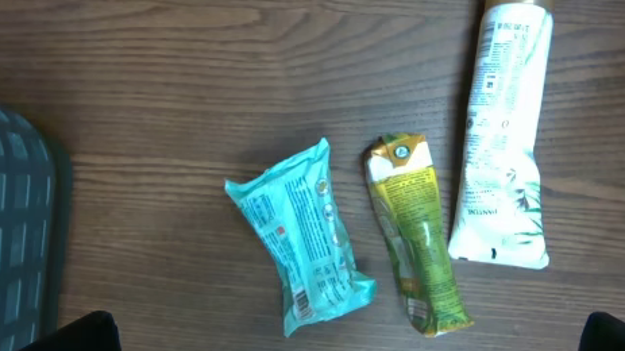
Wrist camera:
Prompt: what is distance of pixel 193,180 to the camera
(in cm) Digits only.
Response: 35.7

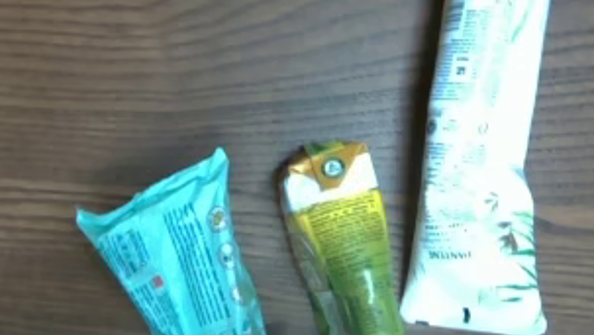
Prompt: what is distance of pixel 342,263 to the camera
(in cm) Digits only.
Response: 28.8

